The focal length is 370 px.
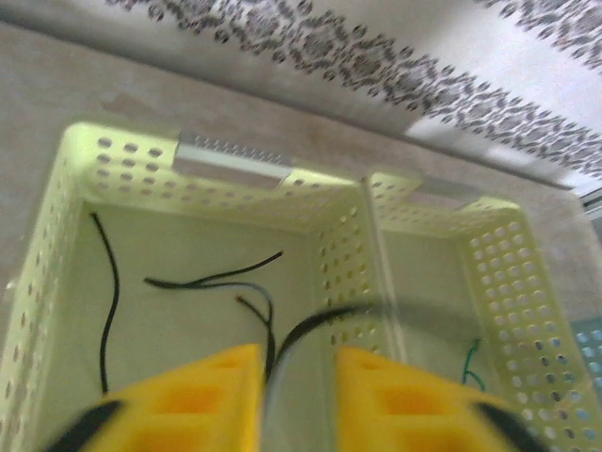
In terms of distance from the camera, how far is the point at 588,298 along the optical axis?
0.531 m

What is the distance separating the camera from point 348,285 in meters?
0.285

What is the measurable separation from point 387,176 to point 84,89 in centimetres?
26.3

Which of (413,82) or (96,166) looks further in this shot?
(413,82)

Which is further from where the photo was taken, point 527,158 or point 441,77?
point 527,158

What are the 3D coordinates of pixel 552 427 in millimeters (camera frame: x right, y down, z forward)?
(234, 180, 332)

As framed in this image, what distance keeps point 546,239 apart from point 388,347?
1.450 feet

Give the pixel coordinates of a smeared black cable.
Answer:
[304,326]

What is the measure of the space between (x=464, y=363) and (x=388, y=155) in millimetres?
247

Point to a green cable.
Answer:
[468, 360]

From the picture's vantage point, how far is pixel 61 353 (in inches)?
8.90

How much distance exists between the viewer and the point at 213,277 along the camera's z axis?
0.288 meters

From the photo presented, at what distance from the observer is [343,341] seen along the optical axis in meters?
0.281

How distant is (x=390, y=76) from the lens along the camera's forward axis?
1.336 feet

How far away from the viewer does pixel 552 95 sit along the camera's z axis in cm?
45.3

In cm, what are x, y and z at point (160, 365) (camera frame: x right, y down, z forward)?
(-9.1, 9.2, 24.8)

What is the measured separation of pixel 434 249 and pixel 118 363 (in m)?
0.333

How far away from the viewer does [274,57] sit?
374 mm

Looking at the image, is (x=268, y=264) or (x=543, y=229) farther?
(x=543, y=229)
